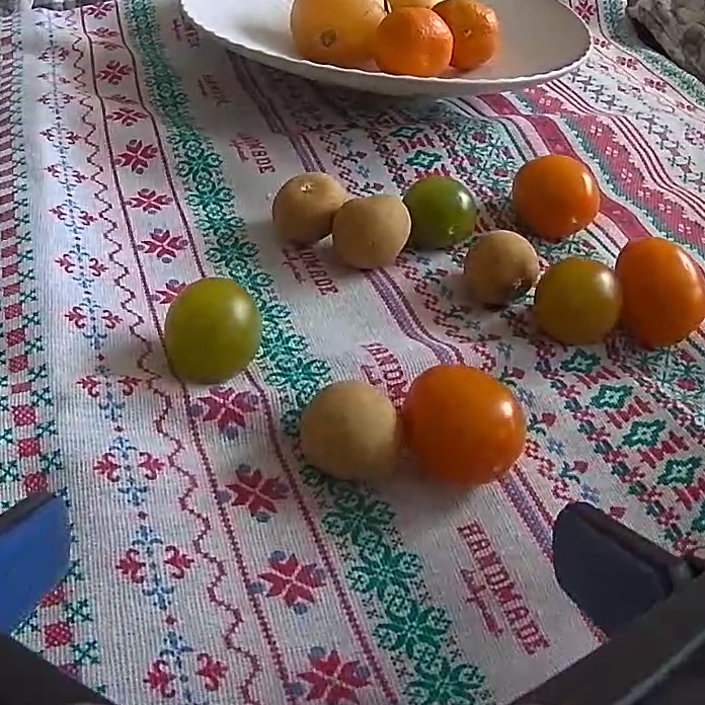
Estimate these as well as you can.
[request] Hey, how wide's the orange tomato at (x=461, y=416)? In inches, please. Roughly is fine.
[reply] It's about 1 inch across.
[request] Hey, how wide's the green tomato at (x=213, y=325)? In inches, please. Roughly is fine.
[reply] It's about 1 inch across.
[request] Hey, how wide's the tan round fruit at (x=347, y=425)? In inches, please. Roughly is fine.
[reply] It's about 1 inch across.
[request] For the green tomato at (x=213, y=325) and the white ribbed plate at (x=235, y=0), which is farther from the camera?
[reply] The white ribbed plate is the farther one.
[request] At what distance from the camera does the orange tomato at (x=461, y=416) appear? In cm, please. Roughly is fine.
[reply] I'd say 19 centimeters.
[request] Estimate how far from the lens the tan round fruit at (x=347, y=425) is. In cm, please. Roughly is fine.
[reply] About 19 centimeters.
